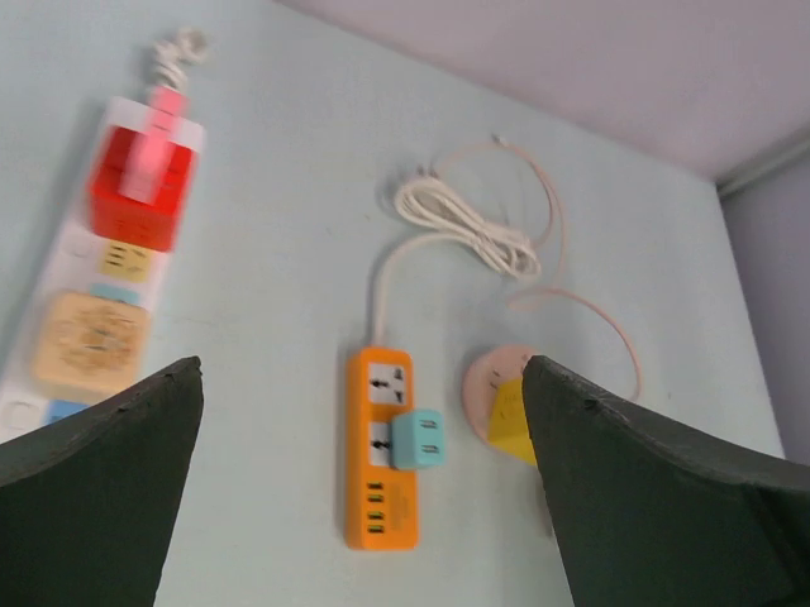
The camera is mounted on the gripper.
the depth at the teal plug at column 417, row 441? (Unit: mm) Digits only.
=> 396
Before the grasp: does the teal plug at column 417, row 441 fit within a 96 millimeters grip aperture?
=> yes
Who's farther from the camera here, the orange power strip at column 380, row 486 or the round pink socket at column 499, row 366?
=> round pink socket
